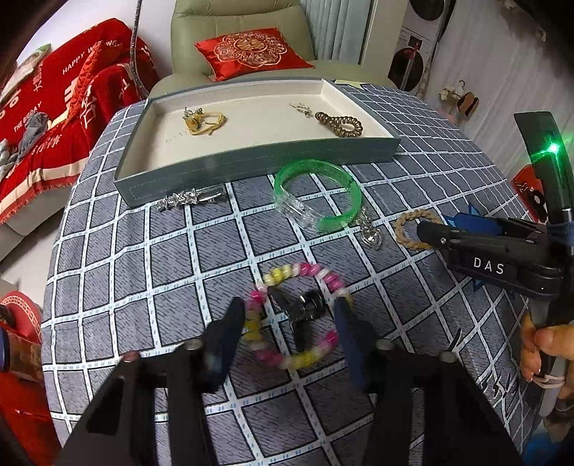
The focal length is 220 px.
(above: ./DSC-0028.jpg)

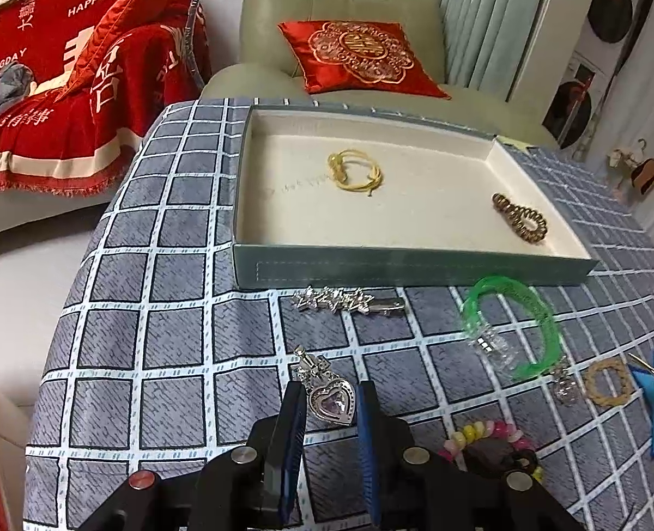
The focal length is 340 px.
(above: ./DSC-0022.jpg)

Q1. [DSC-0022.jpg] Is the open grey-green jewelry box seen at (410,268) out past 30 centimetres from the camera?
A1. no

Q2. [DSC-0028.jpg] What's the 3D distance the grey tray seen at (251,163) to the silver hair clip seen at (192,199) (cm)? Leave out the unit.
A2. 5.9

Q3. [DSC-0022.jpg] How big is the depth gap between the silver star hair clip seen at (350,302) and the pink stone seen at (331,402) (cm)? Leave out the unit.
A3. 4.0

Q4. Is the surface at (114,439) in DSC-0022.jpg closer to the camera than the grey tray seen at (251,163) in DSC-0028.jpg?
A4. yes

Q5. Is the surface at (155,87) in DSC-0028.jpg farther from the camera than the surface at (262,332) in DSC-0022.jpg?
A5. yes

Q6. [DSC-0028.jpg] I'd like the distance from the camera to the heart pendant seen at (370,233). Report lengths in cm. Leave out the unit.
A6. 16.9

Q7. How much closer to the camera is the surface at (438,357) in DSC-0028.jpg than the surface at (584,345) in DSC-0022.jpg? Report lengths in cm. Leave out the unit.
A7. 13.6

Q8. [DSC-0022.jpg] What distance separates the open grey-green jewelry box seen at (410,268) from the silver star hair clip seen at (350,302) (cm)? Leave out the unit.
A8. 4.1

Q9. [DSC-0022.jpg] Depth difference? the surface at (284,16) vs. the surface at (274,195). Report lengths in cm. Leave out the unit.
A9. 63.9

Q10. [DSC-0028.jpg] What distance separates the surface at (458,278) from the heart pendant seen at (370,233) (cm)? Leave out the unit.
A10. 9.9

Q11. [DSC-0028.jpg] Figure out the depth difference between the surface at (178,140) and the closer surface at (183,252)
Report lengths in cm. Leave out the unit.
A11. 6.9

